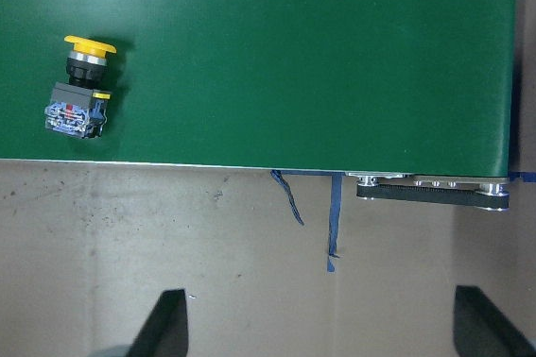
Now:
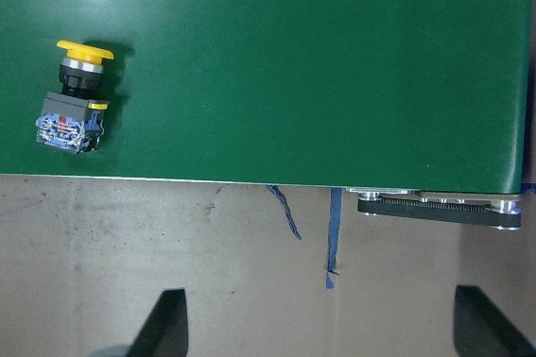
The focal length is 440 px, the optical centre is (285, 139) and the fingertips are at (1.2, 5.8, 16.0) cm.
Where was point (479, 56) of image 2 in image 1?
[468, 50]
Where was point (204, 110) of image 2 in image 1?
[200, 99]
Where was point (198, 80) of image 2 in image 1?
[194, 73]
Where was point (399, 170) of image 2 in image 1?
[393, 154]
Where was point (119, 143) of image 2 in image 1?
[121, 130]
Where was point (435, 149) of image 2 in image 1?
[427, 136]
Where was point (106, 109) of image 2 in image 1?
[109, 98]
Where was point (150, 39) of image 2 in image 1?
[149, 35]
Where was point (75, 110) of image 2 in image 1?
[80, 99]
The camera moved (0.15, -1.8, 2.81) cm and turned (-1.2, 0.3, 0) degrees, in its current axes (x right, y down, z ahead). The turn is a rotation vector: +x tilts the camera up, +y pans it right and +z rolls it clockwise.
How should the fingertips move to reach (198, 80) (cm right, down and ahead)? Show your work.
Match in image 1: (194, 73)
Lens distortion: small
Without the rotation = (194, 73) rotated by (1.2, -0.3, 0) degrees = (191, 63)
Parallax in y = 63 - 80 = -17 px
Pixels from centre = 63 - 139 = -76 px
Depth = (focal length * move down - pixels from centre * move ahead) / parallax = (440 * (-1.8) - (-76) * 2.81) / (-17) = (-792 - (-213.56)) / (-17) = -578.44 / (-17) = 34.0 cm
Right of the camera = (x - centre x) * depth / focal length = (198 - 285) * 34.0 / 440 = -6.7 cm
Down from the camera = (y - centre y) * depth / focal length = (80 - 139) * 34.0 / 440 = -4.6 cm
From the fingertips = (right, down, depth) - fingertips = (-6.7, -4.6, 34.0) - (1.2, 5.8, 16.0) = (-7.9, -10.4, 18.0) cm
Between the fingers? no
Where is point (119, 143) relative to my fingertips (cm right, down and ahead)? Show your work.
Match in image 1: (121, 130)
Lens distortion: small
Without the rotation = (121, 130) rotated by (1.2, -0.3, 0) degrees = (118, 121)
Parallax in y = 121 - 143 = -22 px
Pixels from centre = 121 - 139 = -18 px
Depth = (focal length * move down - pixels from centre * move ahead) / parallax = (440 * (-1.8) - (-18) * 2.81) / (-22) = (-792 - (-50.58)) / (-22) = -741.42 / (-22) = 33.7 cm
Right of the camera = (x - centre x) * depth / focal length = (119 - 285) * 33.7 / 440 = -12.7 cm
Down from the camera = (y - centre y) * depth / focal length = (143 - 139) * 33.7 / 440 = 0.3 cm
From the fingertips = (right, down, depth) - fingertips = (-12.7, 0.3, 33.7) - (1.2, 5.8, 16.0) = (-13.9, -5.5, 17.7) cm
Between the fingers? no
